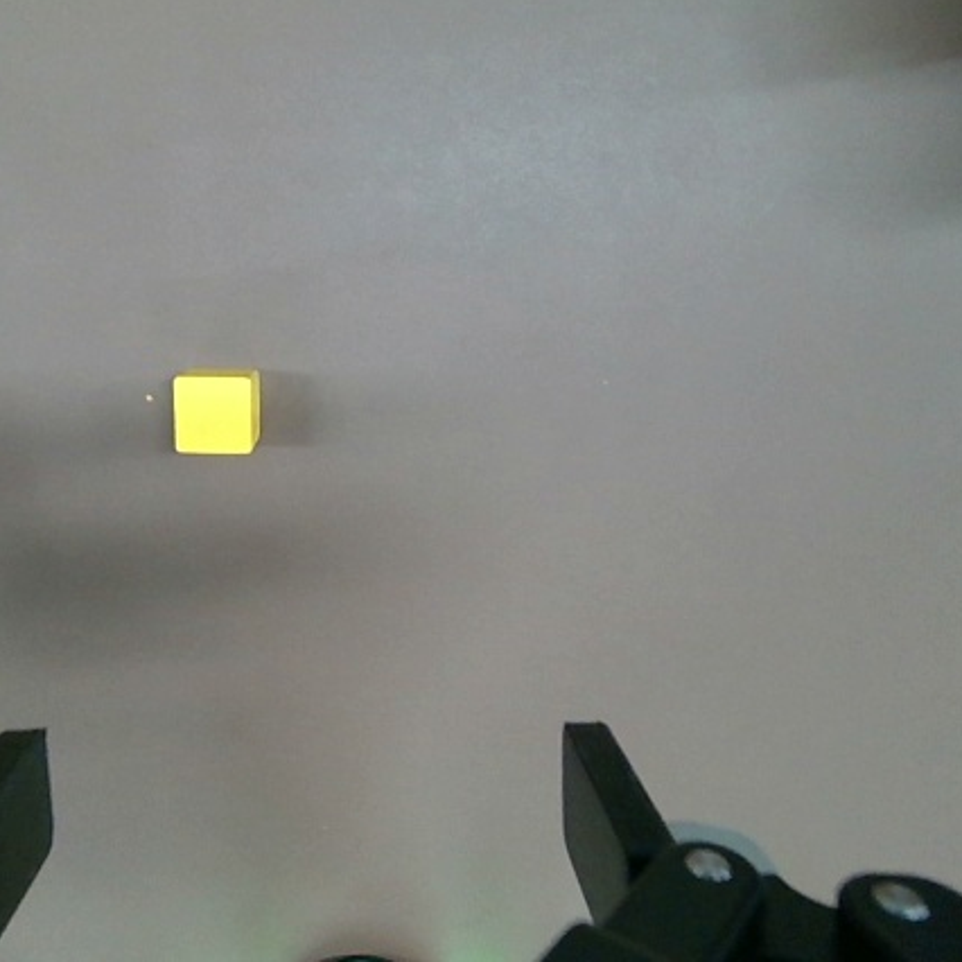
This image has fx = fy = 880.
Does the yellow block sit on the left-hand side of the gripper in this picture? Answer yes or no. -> Yes.
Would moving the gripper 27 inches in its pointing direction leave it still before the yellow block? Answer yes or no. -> No.
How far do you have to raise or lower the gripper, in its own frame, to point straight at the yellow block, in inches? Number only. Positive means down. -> -1.1
